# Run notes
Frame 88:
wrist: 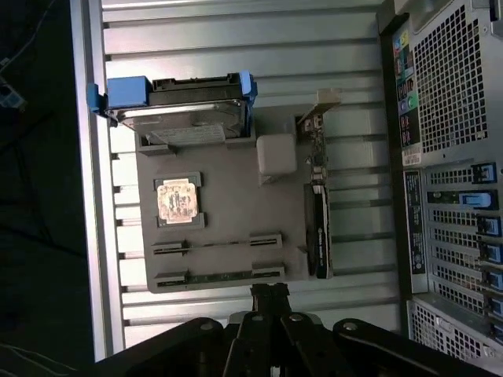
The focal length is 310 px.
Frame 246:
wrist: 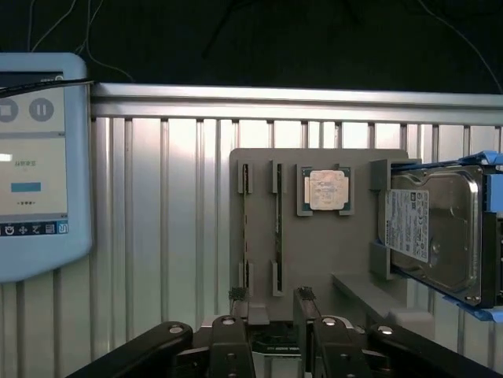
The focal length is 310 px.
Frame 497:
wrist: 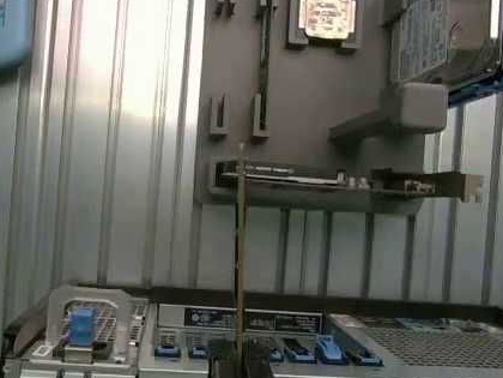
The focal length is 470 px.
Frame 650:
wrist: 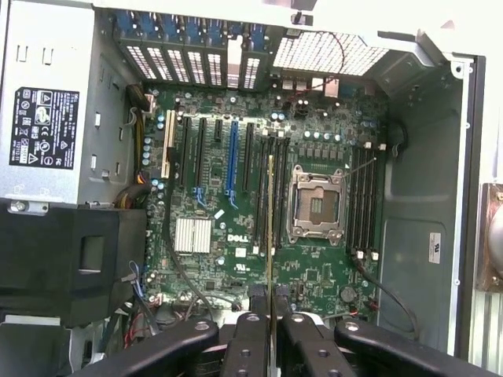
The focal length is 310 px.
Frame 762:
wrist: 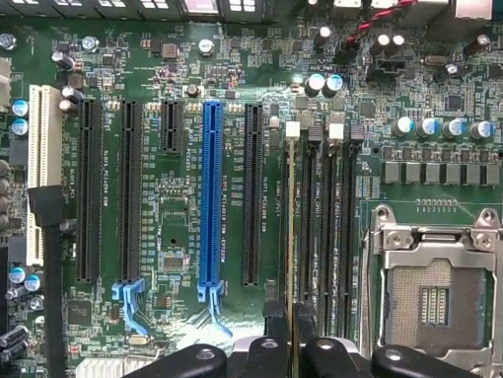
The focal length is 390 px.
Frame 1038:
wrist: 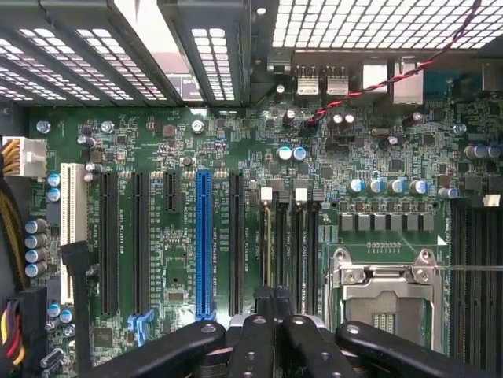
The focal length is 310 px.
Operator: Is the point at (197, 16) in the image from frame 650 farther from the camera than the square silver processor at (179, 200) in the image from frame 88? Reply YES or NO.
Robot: NO
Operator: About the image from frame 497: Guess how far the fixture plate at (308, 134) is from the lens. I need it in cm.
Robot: 42.8 cm
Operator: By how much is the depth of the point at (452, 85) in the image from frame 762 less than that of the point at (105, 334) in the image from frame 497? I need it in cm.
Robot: 7.9 cm
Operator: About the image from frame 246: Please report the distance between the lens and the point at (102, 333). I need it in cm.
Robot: 34.7 cm
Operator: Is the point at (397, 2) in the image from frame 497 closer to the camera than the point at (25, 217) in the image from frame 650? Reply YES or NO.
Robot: NO
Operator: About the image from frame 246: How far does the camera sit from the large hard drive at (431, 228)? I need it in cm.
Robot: 25.6 cm
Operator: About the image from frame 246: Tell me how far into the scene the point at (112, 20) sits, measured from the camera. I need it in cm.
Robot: 115.9 cm
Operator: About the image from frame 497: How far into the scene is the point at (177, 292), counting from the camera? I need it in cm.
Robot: 39.9 cm
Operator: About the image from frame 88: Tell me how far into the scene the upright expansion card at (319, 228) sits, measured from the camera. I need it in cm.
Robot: 29.0 cm
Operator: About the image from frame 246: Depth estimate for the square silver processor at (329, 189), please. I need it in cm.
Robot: 34.0 cm
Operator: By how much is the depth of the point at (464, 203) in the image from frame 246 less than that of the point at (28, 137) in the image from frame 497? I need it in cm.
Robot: 17.5 cm
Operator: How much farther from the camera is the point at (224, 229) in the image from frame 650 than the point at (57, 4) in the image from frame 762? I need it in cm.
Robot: 21.8 cm
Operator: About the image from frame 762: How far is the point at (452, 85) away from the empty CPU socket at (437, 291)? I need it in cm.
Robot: 10.7 cm
